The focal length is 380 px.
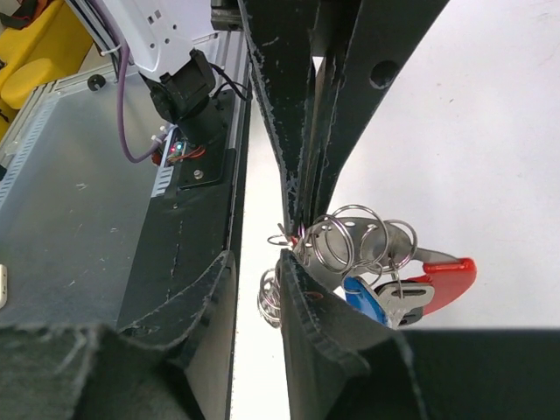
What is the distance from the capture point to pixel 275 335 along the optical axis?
0.378 meters

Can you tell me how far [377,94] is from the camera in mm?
113

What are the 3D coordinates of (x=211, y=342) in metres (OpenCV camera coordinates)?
(-0.013, 0.026, 0.072)

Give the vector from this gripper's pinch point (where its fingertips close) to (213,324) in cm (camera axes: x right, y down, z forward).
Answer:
(-0.5, 0.5, -7.0)

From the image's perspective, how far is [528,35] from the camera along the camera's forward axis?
506mm

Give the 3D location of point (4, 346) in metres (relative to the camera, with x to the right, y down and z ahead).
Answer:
(-0.024, 0.012, 0.031)

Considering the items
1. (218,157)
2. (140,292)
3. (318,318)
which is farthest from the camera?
(218,157)

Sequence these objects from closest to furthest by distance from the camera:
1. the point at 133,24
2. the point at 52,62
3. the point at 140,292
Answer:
the point at 133,24 < the point at 140,292 < the point at 52,62

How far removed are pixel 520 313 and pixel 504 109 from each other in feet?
0.806

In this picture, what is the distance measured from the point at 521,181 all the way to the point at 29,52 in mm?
2927

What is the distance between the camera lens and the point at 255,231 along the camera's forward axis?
45.9 cm

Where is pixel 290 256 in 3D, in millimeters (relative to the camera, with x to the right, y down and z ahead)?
(4, 16, 133)

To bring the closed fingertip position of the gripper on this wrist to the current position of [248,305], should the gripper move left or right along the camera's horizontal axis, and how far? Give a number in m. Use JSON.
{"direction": "left", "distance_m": 0.026}

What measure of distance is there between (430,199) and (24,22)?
327.3 centimetres

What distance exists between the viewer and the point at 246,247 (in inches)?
17.70

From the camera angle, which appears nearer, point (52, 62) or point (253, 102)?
point (253, 102)

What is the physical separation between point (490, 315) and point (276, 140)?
0.297m

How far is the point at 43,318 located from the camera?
485 millimetres

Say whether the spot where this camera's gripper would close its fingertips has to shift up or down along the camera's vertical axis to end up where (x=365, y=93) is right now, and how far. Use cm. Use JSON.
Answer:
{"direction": "up", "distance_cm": 5.3}

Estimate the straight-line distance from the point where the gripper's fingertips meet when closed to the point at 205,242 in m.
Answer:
0.333

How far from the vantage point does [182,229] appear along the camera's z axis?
49.3cm

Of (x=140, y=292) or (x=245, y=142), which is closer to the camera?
(x=140, y=292)

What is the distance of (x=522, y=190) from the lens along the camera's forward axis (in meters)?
0.389

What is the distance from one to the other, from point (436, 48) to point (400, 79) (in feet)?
0.242

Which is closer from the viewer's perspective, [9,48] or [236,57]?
[236,57]

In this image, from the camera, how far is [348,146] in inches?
5.03

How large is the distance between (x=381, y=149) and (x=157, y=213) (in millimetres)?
311
